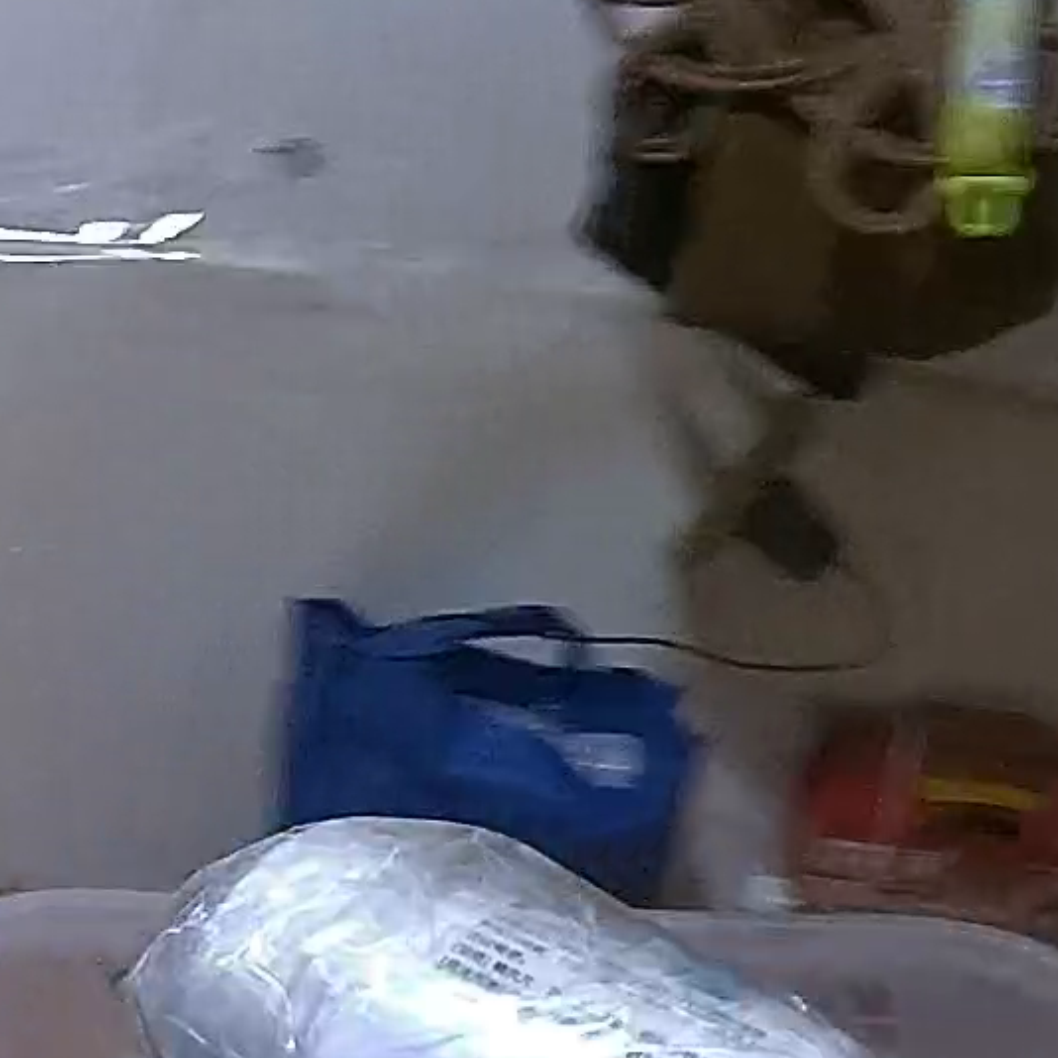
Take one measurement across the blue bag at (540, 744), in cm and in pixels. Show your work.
Real size ≈ 24.5 cm
Edge pixels: (289, 689), (686, 776)
Size in the image = √((686 - 289)² + (776 - 689)²) = 406 px
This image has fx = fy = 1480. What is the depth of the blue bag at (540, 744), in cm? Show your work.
Depth = focal length × real size / size in the image = 1480 × 24.5 / 406 = 89.3 cm
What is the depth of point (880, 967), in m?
0.344
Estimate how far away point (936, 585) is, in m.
0.981
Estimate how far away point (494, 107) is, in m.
0.849
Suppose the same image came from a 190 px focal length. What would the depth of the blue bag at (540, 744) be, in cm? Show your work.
Depth = focal length × real size / size in the image = 190 × 24.5 / 406 = 11.5 cm
